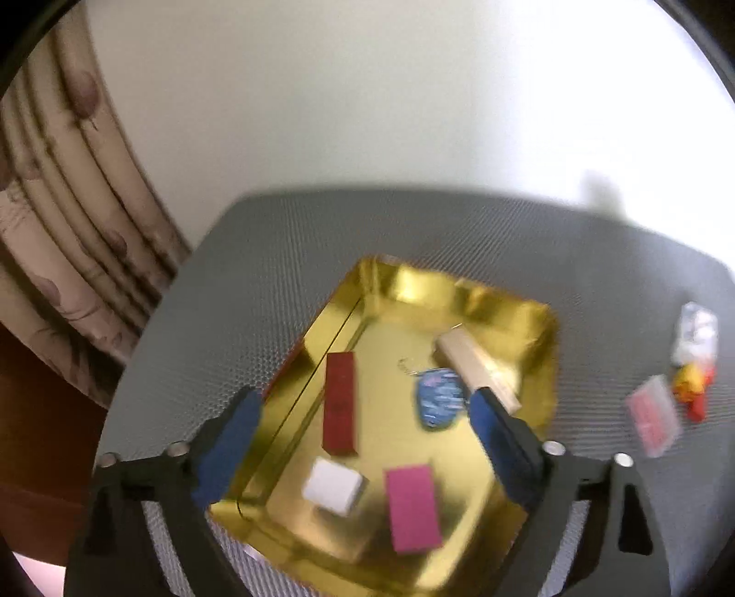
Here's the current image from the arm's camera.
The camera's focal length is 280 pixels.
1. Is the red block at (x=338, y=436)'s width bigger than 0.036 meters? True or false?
False
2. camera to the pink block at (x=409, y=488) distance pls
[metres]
0.164 meters from the camera.
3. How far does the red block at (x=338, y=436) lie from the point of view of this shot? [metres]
0.189 meters.
